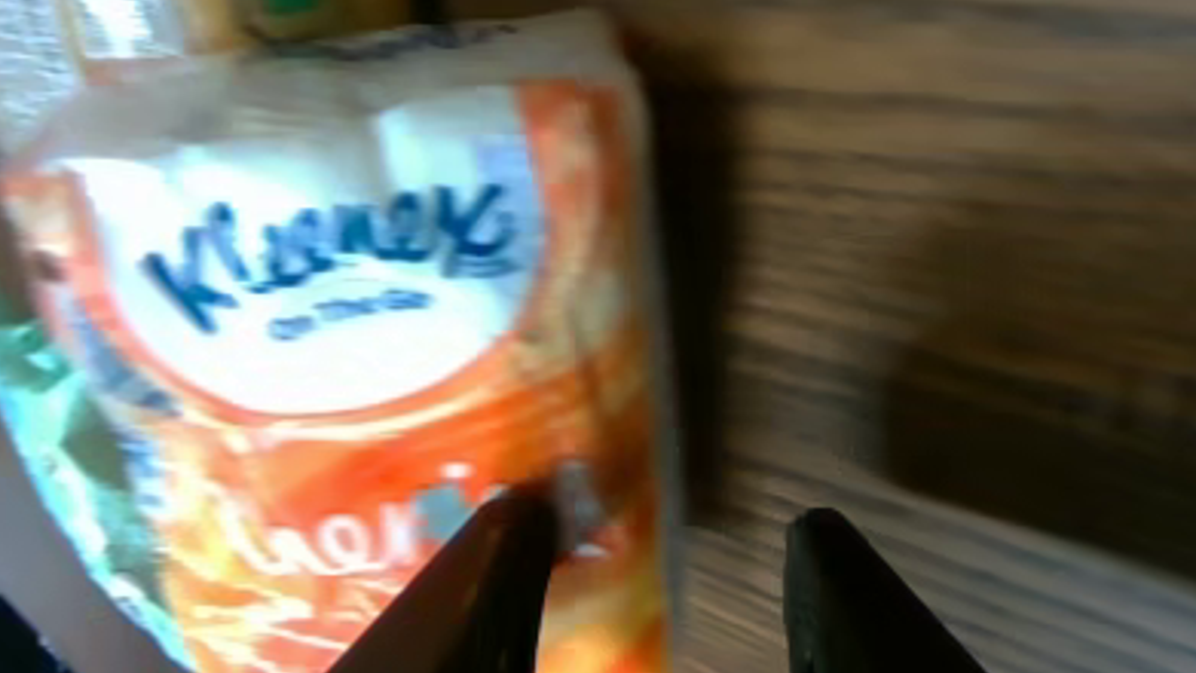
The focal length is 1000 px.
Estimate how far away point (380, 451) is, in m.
0.091
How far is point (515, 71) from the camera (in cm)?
8.4
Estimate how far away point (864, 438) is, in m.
0.101
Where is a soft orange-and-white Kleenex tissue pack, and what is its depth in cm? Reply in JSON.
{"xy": [338, 224], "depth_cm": 8.2}
